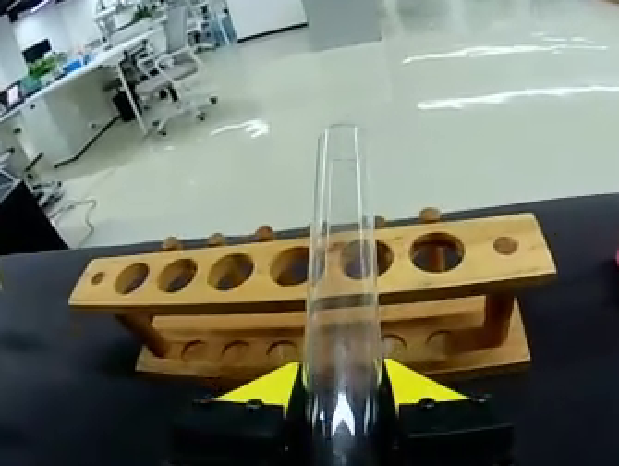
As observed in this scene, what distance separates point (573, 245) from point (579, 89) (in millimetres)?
2509

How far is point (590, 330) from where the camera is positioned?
0.585ft

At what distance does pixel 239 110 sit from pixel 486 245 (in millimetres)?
2851

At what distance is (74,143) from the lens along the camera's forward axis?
317.0 cm

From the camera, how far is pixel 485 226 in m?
0.15

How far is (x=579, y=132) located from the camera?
164.5 cm

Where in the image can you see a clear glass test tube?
(342, 257)

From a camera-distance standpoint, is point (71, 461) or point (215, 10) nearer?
point (71, 461)

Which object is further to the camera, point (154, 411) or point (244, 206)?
point (244, 206)

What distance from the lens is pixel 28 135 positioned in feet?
9.89

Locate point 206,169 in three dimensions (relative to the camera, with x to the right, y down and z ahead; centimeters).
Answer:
(-60.3, -36.4, 219.3)

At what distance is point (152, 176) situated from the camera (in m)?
2.33

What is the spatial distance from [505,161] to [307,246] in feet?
5.67

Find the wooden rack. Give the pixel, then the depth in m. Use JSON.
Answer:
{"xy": [194, 278], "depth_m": 0.174}

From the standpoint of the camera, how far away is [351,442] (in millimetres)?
95

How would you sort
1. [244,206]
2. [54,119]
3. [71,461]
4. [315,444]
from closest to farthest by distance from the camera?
[315,444] < [71,461] < [244,206] < [54,119]

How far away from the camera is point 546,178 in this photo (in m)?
1.46

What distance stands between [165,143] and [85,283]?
2.75 m

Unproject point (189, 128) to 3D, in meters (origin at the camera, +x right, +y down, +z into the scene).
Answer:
(-0.907, -0.767, 2.751)
